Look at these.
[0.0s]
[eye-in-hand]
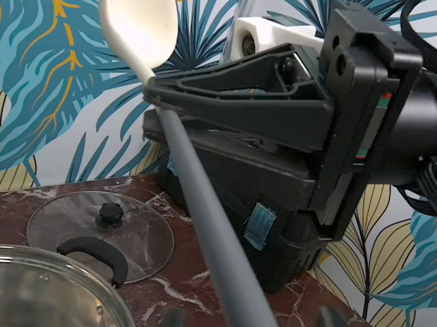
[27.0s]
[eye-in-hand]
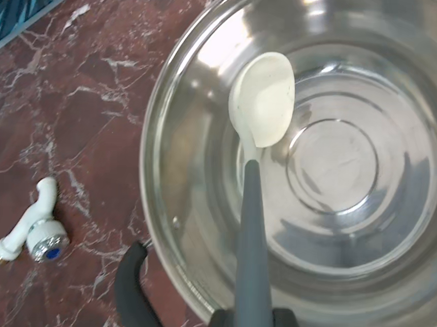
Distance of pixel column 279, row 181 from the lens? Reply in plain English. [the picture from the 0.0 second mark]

Close to 151 mm.

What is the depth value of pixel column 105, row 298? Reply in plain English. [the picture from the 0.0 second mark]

It's roughly 391 mm from the lens.

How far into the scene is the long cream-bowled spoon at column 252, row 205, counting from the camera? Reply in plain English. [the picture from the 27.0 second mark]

About 134 mm from the camera.

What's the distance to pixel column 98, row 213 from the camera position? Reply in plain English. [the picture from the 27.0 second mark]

Depth: 425 mm.

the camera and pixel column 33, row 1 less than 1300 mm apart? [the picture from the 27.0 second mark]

yes

